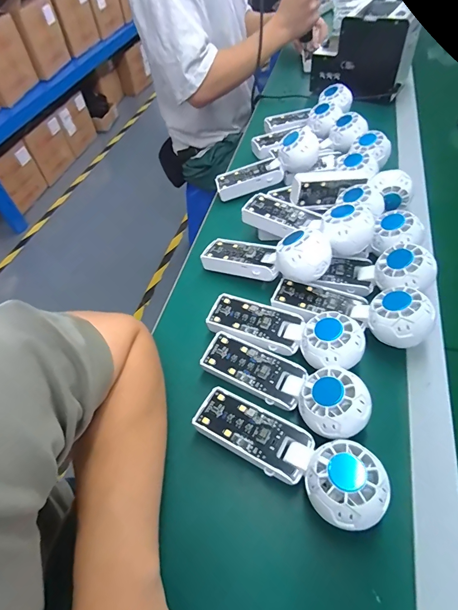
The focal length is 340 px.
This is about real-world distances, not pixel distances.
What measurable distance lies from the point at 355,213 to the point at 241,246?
151 mm

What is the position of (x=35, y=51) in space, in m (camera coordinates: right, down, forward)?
(-0.980, -1.282, 1.727)

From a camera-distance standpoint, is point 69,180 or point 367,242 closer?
point 367,242

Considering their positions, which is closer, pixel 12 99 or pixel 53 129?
pixel 12 99

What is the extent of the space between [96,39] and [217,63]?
6.047 feet

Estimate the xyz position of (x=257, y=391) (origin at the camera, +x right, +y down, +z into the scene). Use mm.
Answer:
(29, 89, 350)

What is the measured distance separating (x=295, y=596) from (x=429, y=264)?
0.34 metres

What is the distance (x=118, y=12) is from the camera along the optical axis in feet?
6.76

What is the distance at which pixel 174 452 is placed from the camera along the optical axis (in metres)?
0.34

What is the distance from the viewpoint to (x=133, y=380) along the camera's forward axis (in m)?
0.31

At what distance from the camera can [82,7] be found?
6.375ft

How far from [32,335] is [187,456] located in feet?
0.67

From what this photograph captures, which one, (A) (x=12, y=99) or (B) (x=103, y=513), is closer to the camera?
(B) (x=103, y=513)

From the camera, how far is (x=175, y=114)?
36.23 inches

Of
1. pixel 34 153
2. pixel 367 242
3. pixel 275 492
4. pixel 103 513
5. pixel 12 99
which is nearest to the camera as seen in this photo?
pixel 103 513

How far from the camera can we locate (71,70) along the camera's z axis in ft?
6.08

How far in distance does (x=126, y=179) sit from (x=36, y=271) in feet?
2.12

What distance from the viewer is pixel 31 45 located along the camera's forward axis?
1.68 metres

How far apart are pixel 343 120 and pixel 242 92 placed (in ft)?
1.48

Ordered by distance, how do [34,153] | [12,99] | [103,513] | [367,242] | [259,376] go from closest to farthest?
[103,513]
[259,376]
[367,242]
[12,99]
[34,153]

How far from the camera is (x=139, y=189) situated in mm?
1789

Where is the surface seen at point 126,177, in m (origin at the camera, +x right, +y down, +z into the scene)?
(-0.529, -0.659, 1.762)

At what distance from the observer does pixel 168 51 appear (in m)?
0.75
